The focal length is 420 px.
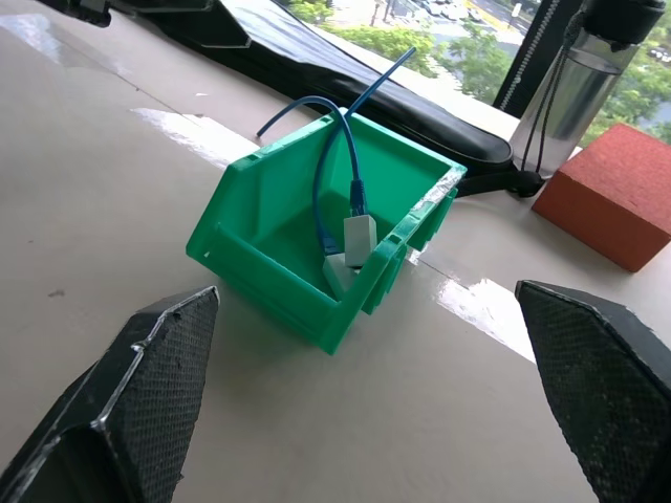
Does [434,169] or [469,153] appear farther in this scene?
[469,153]

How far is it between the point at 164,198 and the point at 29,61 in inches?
11.64

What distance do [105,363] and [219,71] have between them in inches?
21.84

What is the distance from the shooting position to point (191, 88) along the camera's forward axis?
49.7 centimetres

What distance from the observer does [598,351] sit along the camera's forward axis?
0.234 feet

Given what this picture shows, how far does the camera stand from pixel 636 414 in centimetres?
6.3

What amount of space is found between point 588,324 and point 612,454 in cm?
2.1

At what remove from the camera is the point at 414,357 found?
27.6 centimetres

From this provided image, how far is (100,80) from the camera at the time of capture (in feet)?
1.540

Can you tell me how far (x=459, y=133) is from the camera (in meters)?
0.498

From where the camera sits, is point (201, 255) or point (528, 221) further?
point (528, 221)

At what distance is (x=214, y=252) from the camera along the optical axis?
256 millimetres

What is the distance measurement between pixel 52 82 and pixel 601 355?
0.554 m

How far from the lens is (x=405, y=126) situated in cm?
50.4

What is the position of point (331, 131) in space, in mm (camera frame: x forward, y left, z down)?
(322, -1, -93)

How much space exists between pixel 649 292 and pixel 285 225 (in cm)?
34.2

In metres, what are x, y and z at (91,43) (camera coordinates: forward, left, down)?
(0.530, 0.310, -0.269)

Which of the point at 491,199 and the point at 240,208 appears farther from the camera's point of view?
the point at 491,199

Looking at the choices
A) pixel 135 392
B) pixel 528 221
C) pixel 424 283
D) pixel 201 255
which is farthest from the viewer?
pixel 528 221

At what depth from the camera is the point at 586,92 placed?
43.9 centimetres

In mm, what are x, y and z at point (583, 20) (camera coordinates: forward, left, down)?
(410, -254, -231)

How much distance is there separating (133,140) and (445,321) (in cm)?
33.4

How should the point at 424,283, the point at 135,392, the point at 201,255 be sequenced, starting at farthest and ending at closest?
the point at 424,283 > the point at 201,255 > the point at 135,392
